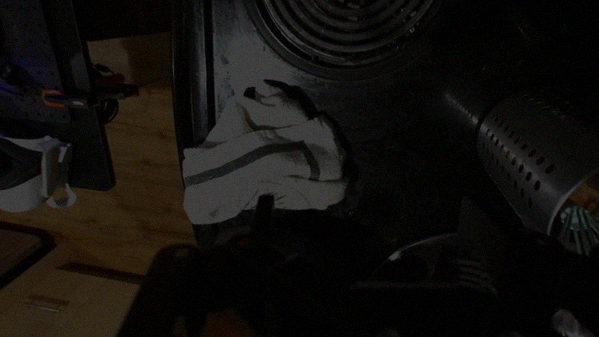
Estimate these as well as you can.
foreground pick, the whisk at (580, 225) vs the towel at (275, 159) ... The whisk
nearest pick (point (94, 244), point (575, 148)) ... Point (575, 148)
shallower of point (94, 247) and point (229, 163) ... Point (229, 163)
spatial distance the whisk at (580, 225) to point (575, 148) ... 2.5 inches
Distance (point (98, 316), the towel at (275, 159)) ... 70.5 inches
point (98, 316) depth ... 66.4 inches
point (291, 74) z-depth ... 15.7 inches
